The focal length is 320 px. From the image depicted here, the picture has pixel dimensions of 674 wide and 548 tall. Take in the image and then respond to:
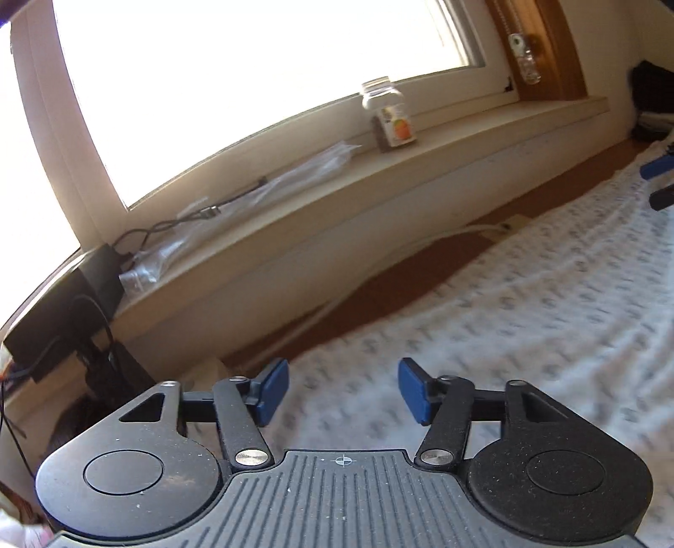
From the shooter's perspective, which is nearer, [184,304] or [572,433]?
[572,433]

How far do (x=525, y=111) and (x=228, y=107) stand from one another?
0.39 metres

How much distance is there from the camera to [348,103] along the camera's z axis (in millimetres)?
346

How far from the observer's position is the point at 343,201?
0.26m

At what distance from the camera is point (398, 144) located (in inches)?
12.45

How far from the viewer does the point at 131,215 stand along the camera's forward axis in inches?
12.13

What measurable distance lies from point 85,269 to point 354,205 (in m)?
0.24

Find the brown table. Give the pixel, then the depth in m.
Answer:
[404,278], 0.312 m

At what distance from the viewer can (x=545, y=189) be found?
363 millimetres

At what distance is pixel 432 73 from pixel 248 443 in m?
0.49

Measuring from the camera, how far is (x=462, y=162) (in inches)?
11.07

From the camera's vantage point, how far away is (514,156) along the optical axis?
34.5 centimetres

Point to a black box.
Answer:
(63, 312)

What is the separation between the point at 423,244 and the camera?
1.122ft

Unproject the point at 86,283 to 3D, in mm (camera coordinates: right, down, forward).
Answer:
(-215, -4, 198)

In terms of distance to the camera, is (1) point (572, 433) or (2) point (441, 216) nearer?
(1) point (572, 433)

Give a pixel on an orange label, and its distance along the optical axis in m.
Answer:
(389, 113), 0.302 m

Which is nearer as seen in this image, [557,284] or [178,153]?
[557,284]

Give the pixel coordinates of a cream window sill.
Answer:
(463,138)

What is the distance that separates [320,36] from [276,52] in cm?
6.5

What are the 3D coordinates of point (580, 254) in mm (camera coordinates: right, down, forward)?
(206, -30, 221)
